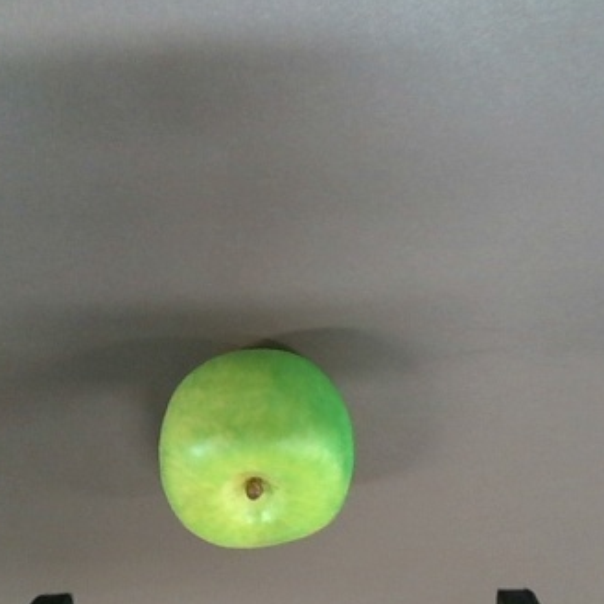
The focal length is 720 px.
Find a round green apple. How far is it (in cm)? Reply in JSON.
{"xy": [258, 435], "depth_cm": 26.5}
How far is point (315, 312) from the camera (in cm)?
31.3
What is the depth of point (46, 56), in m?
0.268
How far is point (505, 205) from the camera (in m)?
0.295
